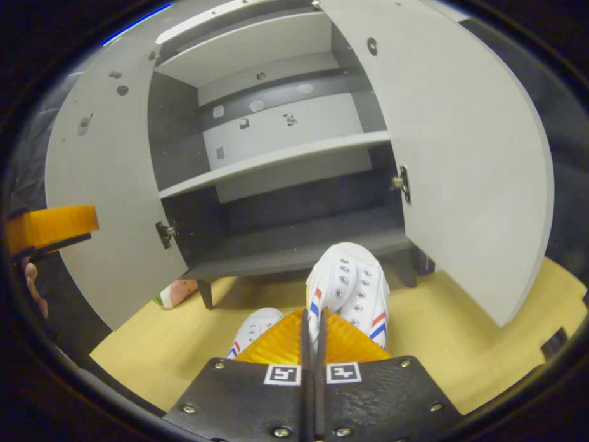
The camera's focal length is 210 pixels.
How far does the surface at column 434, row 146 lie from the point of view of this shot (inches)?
6.3 in
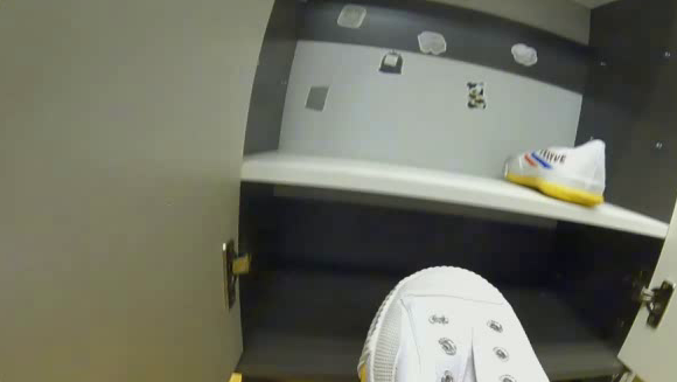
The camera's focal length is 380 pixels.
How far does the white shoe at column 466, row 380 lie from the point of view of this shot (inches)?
5.3 in
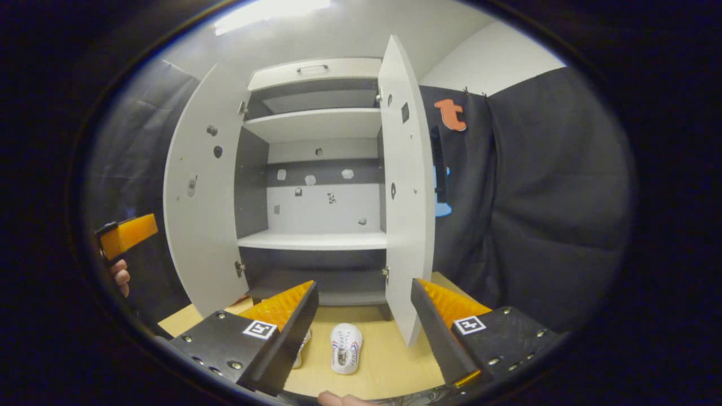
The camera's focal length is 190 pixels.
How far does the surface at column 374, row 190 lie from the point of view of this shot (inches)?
31.1 in
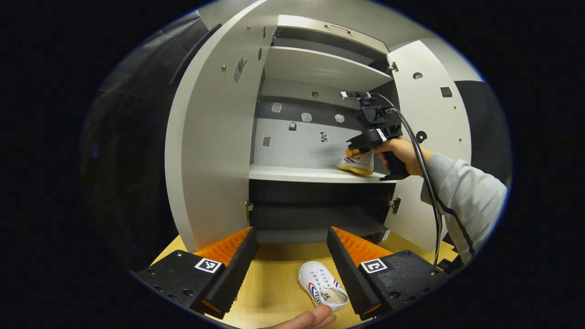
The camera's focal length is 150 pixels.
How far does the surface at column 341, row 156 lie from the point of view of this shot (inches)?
27.5 in
